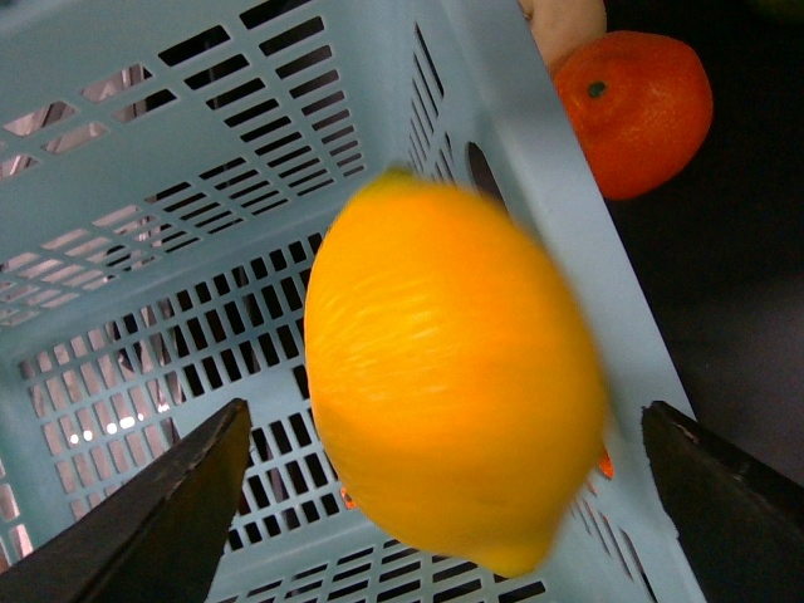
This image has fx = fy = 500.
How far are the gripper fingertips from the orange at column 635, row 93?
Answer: ~25.8 centimetres
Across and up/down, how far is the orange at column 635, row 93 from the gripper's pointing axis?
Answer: 12.1 centimetres right, then 3.5 centimetres up
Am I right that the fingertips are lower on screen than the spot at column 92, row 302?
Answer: yes
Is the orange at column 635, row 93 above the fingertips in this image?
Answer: yes
